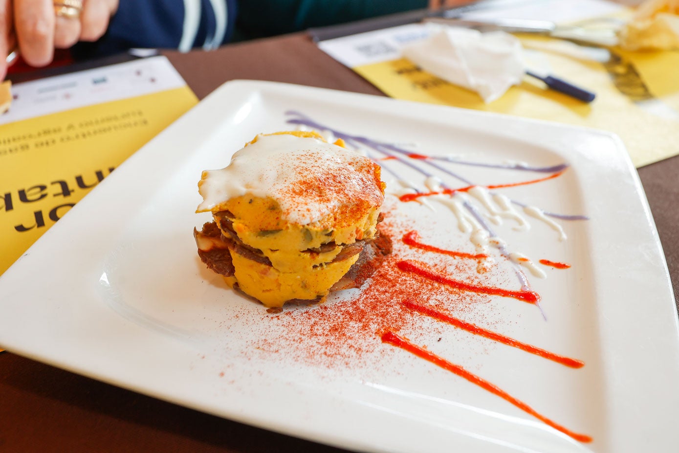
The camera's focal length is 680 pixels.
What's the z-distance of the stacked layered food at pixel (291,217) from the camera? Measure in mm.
That's 280 millimeters.
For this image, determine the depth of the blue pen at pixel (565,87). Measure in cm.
47.0 centimeters, roughly.
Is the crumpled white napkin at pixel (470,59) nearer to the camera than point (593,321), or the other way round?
That would be point (593,321).
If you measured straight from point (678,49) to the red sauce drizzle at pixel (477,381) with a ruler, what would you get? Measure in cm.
My estimate is 39.5 centimeters.
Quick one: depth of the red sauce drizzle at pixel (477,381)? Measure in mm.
273 millimeters from the camera.
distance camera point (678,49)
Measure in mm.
Depth: 536 millimeters.
